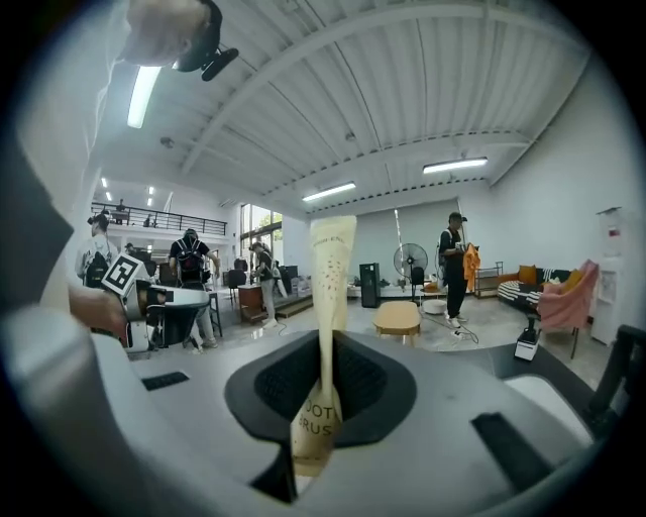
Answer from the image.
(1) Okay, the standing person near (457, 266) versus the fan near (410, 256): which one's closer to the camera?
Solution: Comparing the standing person near (457, 266) with the fan near (410, 256), the nearer to the camera is the standing person.
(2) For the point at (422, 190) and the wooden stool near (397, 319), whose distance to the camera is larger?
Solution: As for the point at (422, 190) and the wooden stool near (397, 319), the farther away is the point at (422, 190).
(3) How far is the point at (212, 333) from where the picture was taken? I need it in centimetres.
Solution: In this image, the depth of the point at (212, 333) is roughly 187.4 centimetres.
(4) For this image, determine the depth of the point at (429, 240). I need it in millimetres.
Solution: From the lens, the point at (429, 240) is about 3685 millimetres away.
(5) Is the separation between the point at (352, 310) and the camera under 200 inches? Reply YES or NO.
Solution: YES
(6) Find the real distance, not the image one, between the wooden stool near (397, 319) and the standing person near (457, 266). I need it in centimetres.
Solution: The standing person near (457, 266) lies at a distance from the wooden stool near (397, 319) of about 137.2 centimetres.
